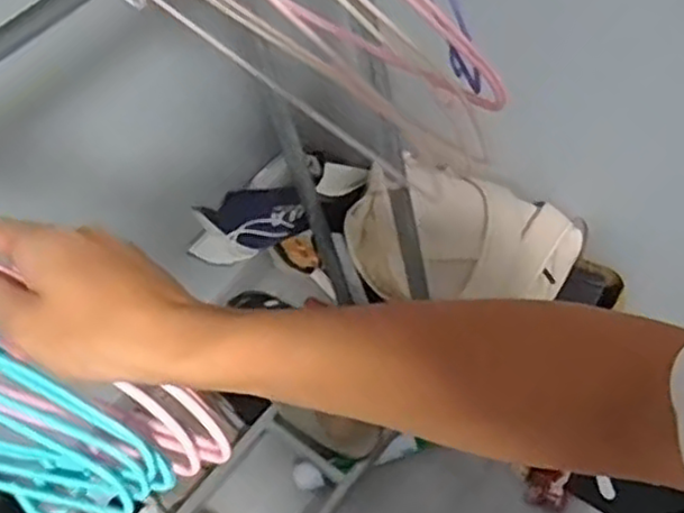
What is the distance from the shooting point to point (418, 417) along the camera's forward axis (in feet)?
1.211

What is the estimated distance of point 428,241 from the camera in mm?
1470

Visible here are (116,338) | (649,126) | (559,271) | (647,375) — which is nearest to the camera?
(647,375)

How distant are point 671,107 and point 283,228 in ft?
2.462

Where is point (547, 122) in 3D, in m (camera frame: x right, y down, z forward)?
(0.346, -0.223, 1.240)

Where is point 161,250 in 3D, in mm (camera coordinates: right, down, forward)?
(-409, -12, 1816)

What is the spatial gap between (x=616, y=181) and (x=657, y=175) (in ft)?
0.257

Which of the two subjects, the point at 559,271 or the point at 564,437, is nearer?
the point at 564,437

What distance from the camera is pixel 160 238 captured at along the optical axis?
5.886 ft

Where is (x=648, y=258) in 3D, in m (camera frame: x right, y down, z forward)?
(0.588, 0.005, 1.391)

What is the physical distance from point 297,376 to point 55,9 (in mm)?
644

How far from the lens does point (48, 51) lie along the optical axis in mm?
1513

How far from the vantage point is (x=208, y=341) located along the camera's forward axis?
1.224 feet

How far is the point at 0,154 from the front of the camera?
1552mm

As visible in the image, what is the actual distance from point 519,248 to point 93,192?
91.7 cm

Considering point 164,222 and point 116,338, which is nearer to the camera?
point 116,338

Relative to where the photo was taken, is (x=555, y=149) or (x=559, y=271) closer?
(x=555, y=149)

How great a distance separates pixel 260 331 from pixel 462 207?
106.8 cm

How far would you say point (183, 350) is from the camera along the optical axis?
37.3 centimetres

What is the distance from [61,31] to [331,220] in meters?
0.617

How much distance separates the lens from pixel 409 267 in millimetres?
1442

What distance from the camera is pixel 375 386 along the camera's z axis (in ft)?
1.200

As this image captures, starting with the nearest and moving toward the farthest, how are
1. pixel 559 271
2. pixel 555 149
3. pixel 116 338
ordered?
pixel 116 338, pixel 555 149, pixel 559 271
